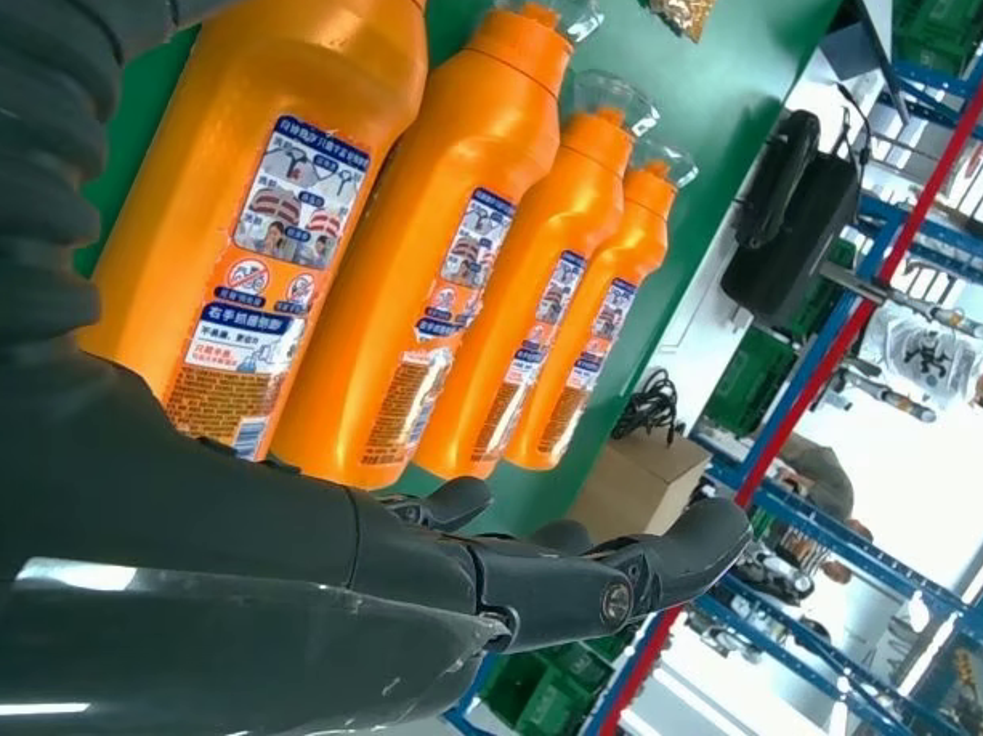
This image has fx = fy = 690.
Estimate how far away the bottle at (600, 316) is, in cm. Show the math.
Physical span ~ 28.9 cm
Endpoints: (535, 469), (673, 148)
Apparent span = sqrt((673 - 535)**2 + (469 - 148)**2) = 349 px
Depth = focal length * physical span / apparent span = 690 * 28.9 / 349 = 57.1 cm
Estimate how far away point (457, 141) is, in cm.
33.6
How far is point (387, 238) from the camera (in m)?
0.342
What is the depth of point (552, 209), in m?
0.445
